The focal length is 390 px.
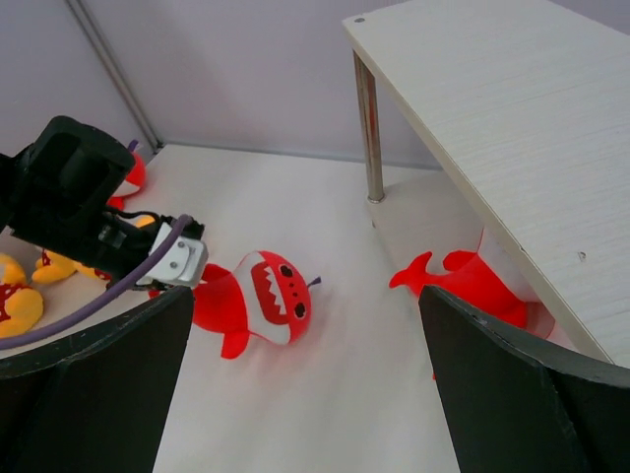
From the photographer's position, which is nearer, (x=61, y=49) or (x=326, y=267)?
(x=326, y=267)

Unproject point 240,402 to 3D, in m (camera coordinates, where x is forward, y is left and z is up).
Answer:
(0.529, 0.102, -0.224)

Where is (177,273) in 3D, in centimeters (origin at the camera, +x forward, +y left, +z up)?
(34.1, 12.2, -3.0)

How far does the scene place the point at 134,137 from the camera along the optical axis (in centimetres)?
103.6

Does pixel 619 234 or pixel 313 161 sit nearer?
pixel 619 234

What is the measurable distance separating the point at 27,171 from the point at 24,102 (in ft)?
2.072

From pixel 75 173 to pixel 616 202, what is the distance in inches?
15.21

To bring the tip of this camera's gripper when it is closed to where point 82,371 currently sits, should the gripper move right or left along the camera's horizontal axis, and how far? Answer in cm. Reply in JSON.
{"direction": "left", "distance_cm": 4.4}

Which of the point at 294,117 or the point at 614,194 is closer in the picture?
the point at 614,194

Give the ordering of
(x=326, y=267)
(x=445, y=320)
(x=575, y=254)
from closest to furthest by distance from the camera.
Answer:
(x=445, y=320) → (x=575, y=254) → (x=326, y=267)

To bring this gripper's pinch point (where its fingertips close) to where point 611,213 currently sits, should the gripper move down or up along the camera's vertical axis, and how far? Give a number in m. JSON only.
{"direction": "up", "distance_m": 0.034}

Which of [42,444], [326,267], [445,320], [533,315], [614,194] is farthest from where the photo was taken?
[326,267]

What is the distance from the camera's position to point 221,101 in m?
0.895

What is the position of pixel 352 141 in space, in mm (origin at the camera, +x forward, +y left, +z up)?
(845, -83, 215)

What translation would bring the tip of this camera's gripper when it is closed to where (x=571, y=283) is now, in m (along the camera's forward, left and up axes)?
(0.034, -0.127, -0.001)

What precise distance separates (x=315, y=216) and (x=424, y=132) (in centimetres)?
46.3

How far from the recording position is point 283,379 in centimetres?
53.9

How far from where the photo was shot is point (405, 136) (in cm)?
78.8

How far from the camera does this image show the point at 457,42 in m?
0.367

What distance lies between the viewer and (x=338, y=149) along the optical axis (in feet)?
2.875

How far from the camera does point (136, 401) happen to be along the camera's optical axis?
0.335 feet

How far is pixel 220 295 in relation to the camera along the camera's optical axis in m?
0.475

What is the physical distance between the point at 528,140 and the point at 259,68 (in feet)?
2.170

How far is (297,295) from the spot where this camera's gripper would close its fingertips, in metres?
0.372

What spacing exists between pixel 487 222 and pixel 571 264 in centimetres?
5.2

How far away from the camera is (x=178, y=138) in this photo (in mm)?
1051

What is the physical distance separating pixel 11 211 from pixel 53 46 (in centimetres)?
70.6
